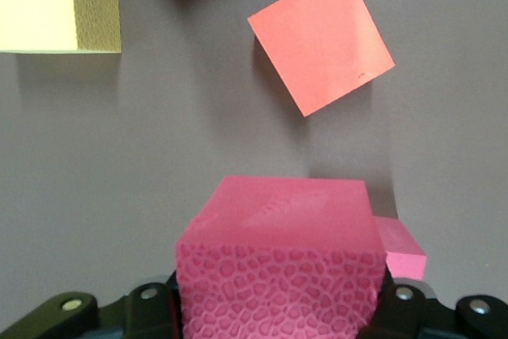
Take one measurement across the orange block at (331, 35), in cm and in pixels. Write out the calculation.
Physical size ≈ 5.9 cm
Endpoints: (275, 68), (370, 14)
Apparent size = √((370 − 275)² + (68 − 14)²) = 109 px
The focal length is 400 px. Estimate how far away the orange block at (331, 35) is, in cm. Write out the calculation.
Distance from the camera = focal length × physical size / apparent size = 400 × 5.9 / 109 = 21.7 cm
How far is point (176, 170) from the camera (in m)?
0.281
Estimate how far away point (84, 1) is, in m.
0.217
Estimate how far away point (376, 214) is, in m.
0.296
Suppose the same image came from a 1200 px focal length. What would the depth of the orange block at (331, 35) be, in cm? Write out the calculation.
Distance from the camera = focal length × physical size / apparent size = 1200 × 5.9 / 109 = 65.0 cm
